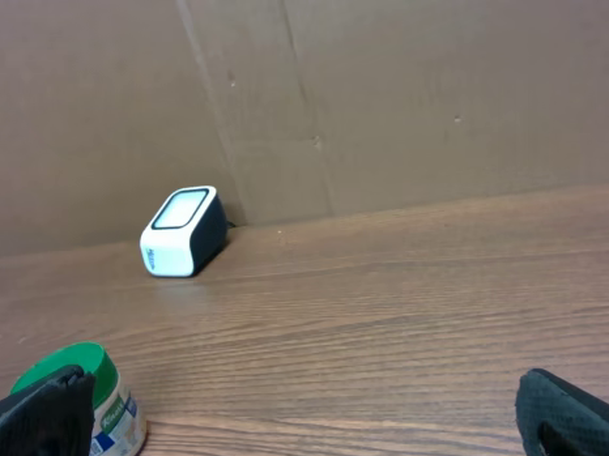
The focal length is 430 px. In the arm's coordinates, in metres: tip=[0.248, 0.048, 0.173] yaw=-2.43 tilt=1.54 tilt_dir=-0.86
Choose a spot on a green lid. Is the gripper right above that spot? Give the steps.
Green lid: pixel (85, 354)
Where the gripper would land: below the picture
Error right in the picture ≈ -0.200 m
Error up in the picture ≈ 0.172 m
Picture right, in the arm's axes = (cos(yaw), sin(yaw)) = (cos(-2.43), sin(-2.43)) = (-0.757, -0.653)
Picture up, in the arm's axes = (-sin(yaw), cos(yaw)) = (0.653, -0.757)
Move = error right × picture right + error up × picture up = -0.200 × (-0.757, -0.653) + 0.172 × (0.653, -0.757) = (0.264, 0.000) m
Target = tip + move = (0.248, 0.048) + (0.264, 0.000) = (0.512, 0.048) m
Length of the move = √(0.264² + 0.000²) = 0.264 m
Lined up (within 0.02 m)? 0.264 ≥ 0.02, so no
